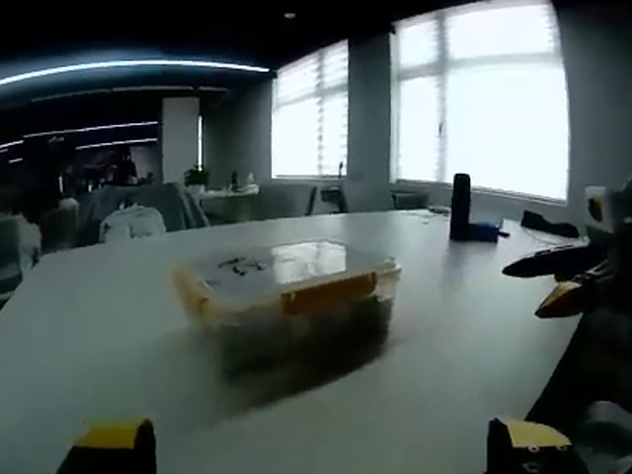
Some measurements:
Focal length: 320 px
1. For my depth test, please say which of the spot at pixel (132, 200) and the spot at pixel (316, 137) is the farther object.
The spot at pixel (316, 137).
2. Which has the larger distance to the camera, the spot at pixel (168, 346) or the spot at pixel (580, 105)?
The spot at pixel (580, 105).
3. Any idea how far the spot at pixel (168, 346) is from the spot at pixel (316, 137), in m? No need to be exact.
Roughly 3.93 m.
4. The spot at pixel (183, 290) vs the spot at pixel (327, 227): is the first one nearer the camera? Yes or no?
Yes.
5. Range to the spot at pixel (507, 378), in m? No need to be exact.
Roughly 0.26 m.
6. Length of the straight line joining the spot at pixel (327, 227) and the spot at pixel (183, 290), in m? No need to be exact.
Roughly 0.87 m.
